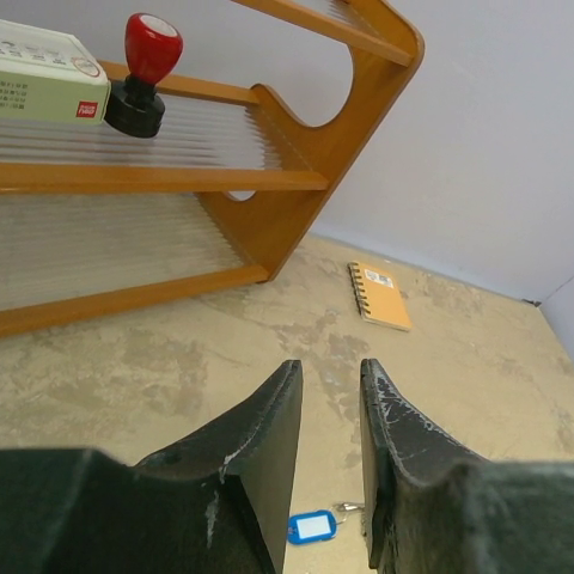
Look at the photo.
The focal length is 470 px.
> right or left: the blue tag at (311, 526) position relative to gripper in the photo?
left
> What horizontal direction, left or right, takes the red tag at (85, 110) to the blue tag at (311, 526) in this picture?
right
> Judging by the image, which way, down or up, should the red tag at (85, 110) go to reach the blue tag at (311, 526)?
down
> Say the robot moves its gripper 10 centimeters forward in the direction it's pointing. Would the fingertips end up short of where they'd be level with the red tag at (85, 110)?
yes
